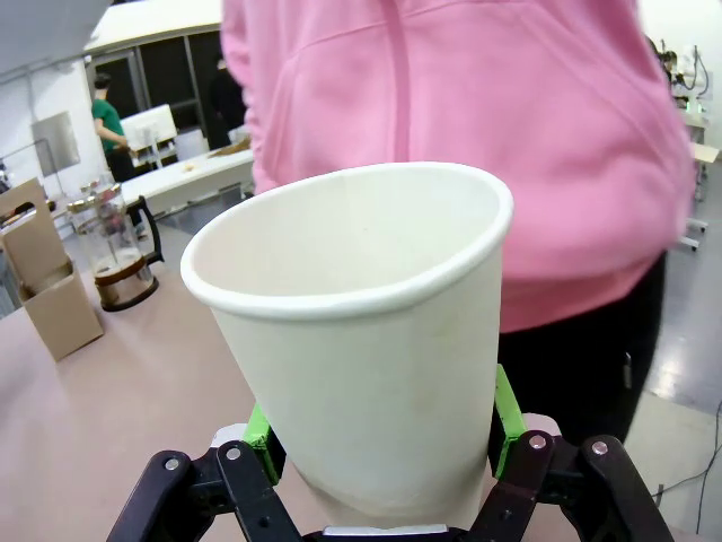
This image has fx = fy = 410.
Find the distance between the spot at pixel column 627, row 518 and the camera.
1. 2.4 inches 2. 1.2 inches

1

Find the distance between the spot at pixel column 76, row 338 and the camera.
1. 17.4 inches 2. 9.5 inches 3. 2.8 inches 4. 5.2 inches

1

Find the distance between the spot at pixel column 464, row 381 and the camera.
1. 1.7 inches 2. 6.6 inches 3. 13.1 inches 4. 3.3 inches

4

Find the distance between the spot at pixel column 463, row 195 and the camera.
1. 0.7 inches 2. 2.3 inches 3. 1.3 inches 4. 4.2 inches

4

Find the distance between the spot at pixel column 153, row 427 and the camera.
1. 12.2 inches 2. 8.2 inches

1

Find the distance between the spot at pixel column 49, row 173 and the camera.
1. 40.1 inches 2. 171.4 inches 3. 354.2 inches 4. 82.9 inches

2

